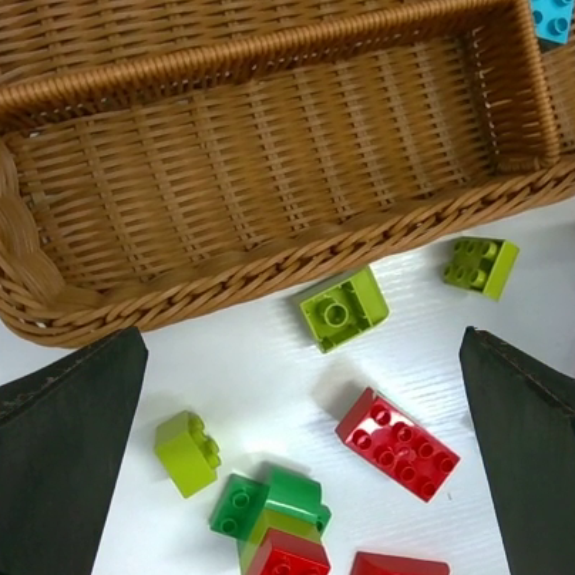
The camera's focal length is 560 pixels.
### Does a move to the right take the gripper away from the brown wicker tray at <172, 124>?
yes

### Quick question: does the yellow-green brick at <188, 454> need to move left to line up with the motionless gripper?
no

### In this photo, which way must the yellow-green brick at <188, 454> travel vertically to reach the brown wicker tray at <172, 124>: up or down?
up

